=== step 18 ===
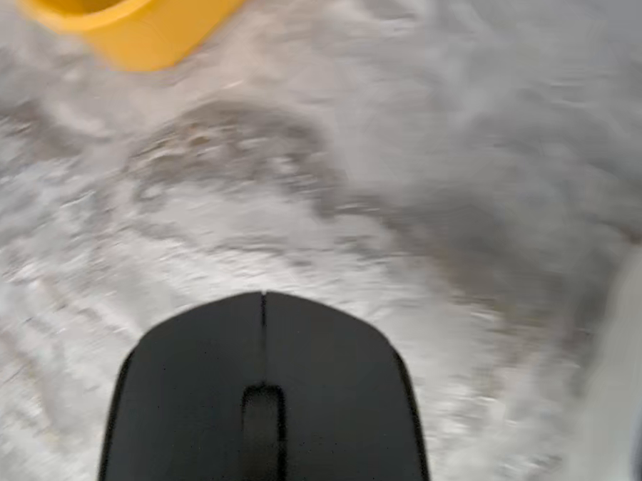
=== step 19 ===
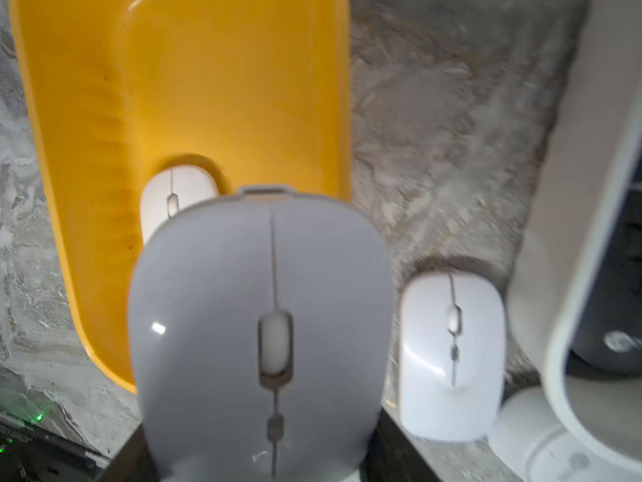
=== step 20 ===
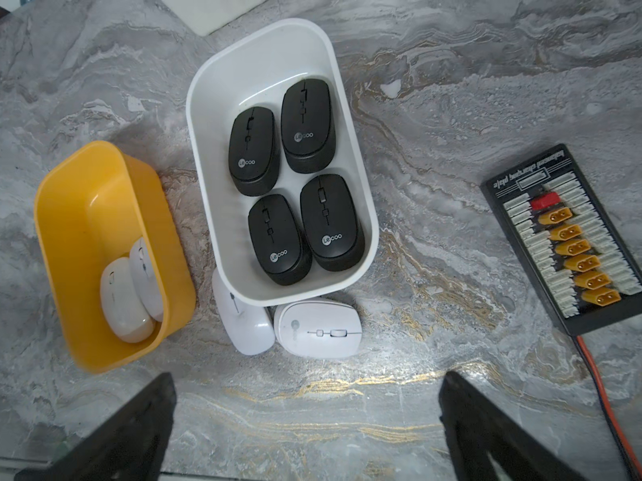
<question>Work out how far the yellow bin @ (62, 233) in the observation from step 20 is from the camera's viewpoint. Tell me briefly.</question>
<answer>About 371 mm from the camera.</answer>
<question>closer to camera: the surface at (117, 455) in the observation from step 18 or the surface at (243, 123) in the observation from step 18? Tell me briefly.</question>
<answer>The surface at (117, 455) in the observation from step 18, it seems.</answer>
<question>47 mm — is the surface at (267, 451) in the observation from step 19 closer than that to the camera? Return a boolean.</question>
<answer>false</answer>
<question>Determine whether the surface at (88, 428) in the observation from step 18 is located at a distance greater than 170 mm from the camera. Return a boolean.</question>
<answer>true</answer>
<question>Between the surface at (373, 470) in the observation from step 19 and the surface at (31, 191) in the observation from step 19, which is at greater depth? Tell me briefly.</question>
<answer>The surface at (31, 191) in the observation from step 19 is the more distant one.</answer>
